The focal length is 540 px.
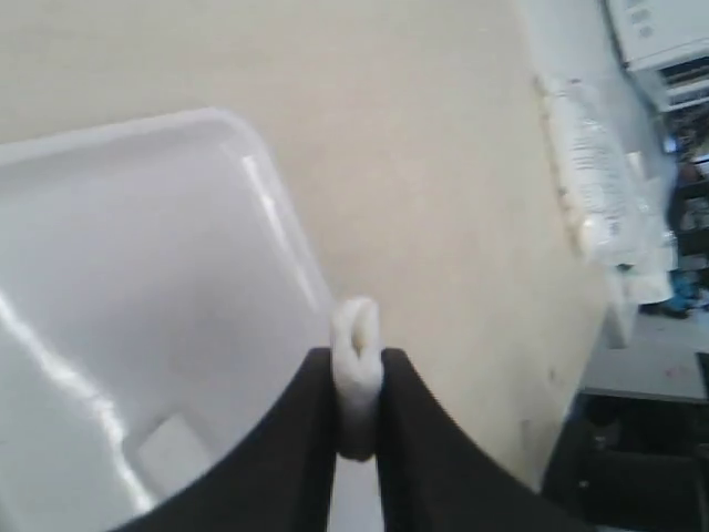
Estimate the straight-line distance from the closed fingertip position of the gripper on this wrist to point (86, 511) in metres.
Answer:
0.134

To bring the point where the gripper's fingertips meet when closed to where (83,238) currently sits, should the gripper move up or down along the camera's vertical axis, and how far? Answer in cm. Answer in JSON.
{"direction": "up", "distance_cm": 3.3}

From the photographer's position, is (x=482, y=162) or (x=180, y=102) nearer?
(x=180, y=102)

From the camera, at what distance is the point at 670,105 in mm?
1694

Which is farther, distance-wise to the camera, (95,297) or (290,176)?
(290,176)

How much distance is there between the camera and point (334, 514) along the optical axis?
283mm

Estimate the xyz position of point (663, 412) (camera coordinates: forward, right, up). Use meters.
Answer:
(1.807, 1.017, -0.565)

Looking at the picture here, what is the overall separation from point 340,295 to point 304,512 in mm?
265

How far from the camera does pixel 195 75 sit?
0.278 m

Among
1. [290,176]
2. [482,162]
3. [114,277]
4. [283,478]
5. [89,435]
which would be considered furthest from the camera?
[482,162]

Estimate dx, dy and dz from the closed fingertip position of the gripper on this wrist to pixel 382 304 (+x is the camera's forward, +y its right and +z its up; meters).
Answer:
(0.242, 0.018, -0.010)

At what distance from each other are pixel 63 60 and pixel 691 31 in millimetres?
1453

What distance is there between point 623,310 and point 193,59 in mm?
801

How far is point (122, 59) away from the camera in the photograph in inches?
9.71

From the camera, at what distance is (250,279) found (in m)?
0.271

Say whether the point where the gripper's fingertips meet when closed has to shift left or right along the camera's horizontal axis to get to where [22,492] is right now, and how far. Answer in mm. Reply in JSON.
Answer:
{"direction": "left", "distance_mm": 109}

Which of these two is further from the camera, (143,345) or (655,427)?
(655,427)

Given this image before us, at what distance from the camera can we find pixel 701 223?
69.17 inches

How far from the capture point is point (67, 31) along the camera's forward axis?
0.751ft

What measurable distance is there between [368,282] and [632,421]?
6.487ft

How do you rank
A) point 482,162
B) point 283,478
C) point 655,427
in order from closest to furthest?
point 283,478, point 482,162, point 655,427

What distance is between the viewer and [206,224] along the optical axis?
258 mm

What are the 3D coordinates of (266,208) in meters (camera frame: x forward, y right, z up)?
(0.289, -0.046, 0.017)

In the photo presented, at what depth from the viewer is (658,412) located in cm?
182.3

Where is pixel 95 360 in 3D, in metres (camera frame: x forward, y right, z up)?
(0.205, -0.096, -0.045)

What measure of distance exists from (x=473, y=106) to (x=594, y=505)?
39.7 cm

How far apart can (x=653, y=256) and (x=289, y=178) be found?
67.9 centimetres
